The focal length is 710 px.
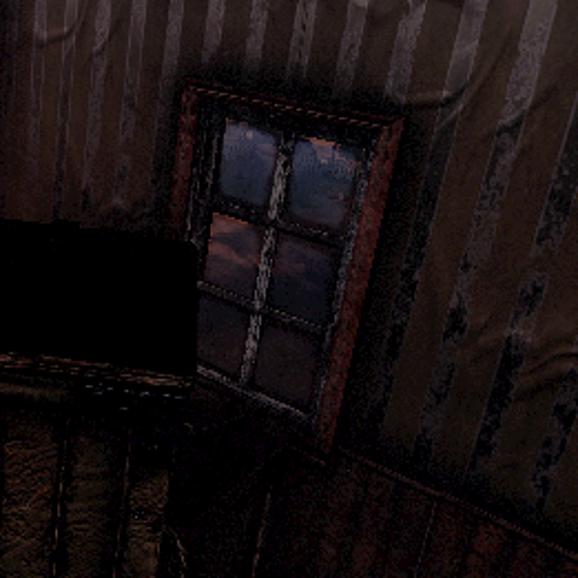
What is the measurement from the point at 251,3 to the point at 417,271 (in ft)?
4.40

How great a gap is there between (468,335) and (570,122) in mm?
875

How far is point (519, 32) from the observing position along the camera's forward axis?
258cm

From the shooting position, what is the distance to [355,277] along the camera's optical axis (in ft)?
9.84

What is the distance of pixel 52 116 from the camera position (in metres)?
3.69

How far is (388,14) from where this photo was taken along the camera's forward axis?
276 centimetres

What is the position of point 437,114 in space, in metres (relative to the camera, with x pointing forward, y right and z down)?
(2.78, 0.55, -0.68)

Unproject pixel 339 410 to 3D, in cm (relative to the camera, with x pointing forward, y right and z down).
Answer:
(321, 20, 52)

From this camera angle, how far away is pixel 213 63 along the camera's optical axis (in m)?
3.16

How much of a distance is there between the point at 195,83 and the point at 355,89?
731mm

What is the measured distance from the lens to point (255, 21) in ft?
9.89

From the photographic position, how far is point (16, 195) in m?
3.96

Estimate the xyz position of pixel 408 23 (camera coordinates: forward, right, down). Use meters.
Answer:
(2.74, 0.44, -1.02)

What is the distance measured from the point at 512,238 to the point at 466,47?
72 centimetres

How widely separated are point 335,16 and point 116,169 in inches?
54.3

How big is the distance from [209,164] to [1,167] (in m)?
1.49

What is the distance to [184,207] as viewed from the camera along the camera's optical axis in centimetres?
334

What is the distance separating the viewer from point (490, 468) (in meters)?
3.03
